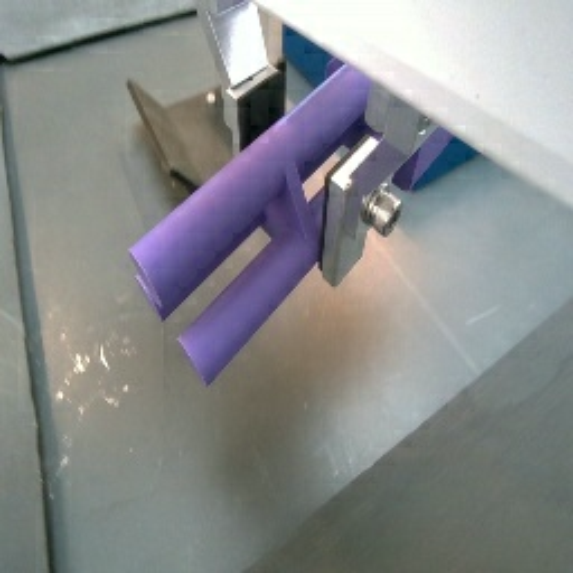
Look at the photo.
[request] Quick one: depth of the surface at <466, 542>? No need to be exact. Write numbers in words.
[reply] One hundred twenty-eight millimetres
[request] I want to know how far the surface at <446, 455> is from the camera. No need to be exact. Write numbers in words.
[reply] One hundred seventy millimetres
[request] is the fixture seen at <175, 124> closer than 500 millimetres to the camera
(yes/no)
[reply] Yes
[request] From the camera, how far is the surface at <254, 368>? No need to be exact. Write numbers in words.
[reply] Two hundred twenty-seven millimetres
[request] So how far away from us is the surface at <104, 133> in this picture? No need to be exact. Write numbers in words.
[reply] Three hundred fifty-three millimetres
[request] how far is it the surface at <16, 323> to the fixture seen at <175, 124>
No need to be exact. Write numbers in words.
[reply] One hundred ninety-seven millimetres
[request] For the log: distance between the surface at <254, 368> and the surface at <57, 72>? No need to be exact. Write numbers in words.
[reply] Three hundred eighty-eight millimetres
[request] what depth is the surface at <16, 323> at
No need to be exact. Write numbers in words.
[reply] Two hundred twenty-seven millimetres
